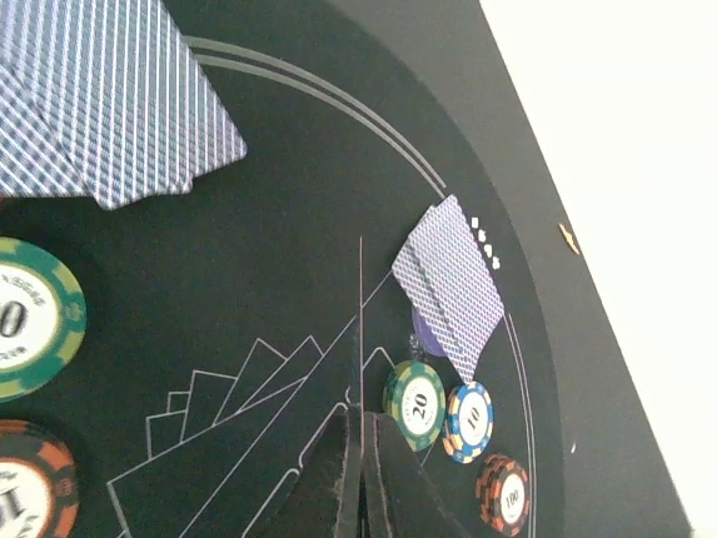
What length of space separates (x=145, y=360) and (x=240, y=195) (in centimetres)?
7.2

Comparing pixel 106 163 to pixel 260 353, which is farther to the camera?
pixel 260 353

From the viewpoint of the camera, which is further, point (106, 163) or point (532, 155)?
point (532, 155)

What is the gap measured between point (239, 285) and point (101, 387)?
0.195 feet

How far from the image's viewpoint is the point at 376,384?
0.233 meters

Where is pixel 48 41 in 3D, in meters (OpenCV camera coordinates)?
(-0.092, -0.067, 0.141)

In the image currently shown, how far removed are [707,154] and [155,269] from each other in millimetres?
373

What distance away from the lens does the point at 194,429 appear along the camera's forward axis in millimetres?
168

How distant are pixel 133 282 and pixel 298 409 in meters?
0.083

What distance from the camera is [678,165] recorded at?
0.362 m

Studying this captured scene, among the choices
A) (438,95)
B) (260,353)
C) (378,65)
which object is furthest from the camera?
(438,95)

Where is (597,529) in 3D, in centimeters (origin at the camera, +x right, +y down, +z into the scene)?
(19.1, 20.8, 39.2)

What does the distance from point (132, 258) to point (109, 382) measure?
0.132 ft

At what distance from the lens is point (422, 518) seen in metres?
0.056

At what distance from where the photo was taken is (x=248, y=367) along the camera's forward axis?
186 millimetres

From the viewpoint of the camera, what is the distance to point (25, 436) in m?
0.125

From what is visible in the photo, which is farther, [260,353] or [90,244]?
[260,353]

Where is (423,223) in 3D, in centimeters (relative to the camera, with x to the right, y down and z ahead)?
(3.5, -2.5, 26.8)

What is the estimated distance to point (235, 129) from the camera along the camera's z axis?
18.2 cm

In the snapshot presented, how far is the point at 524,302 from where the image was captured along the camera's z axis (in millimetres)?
349

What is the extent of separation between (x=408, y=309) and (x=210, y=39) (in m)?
0.155

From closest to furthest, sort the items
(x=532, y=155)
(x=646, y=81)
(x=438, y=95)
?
(x=438, y=95) < (x=646, y=81) < (x=532, y=155)

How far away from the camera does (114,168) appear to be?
144 millimetres
